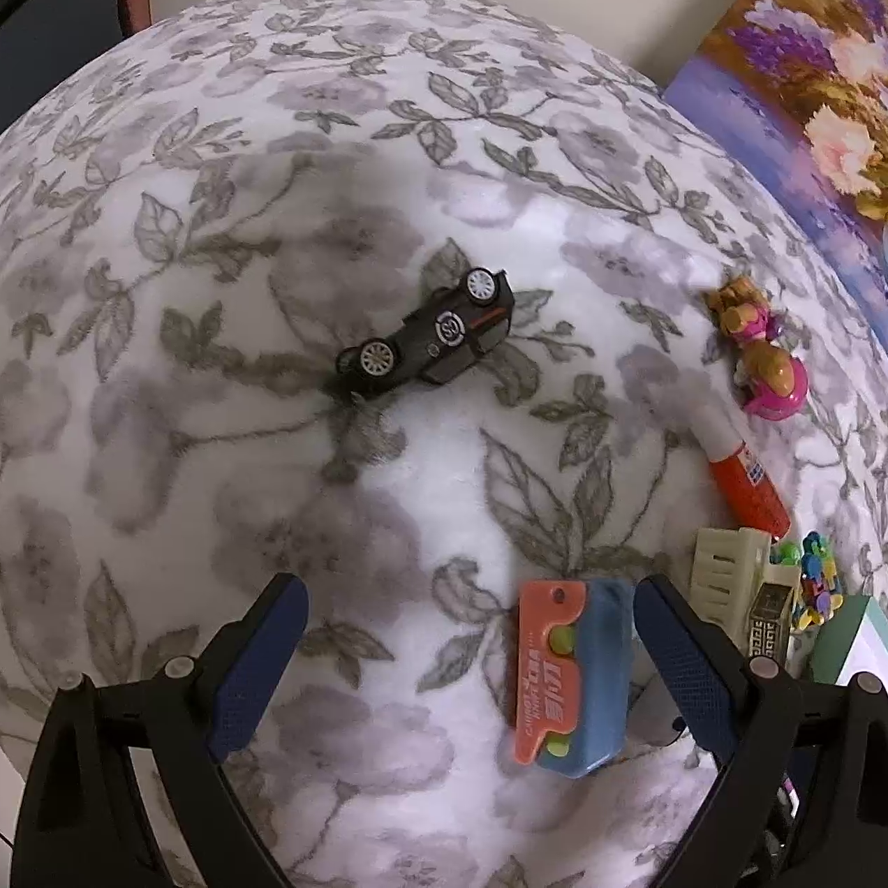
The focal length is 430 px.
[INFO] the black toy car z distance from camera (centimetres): 13.1
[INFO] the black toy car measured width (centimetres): 2.5
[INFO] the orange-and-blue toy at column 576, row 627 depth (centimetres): 12.2
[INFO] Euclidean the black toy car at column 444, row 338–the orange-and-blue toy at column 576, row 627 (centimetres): 9.9
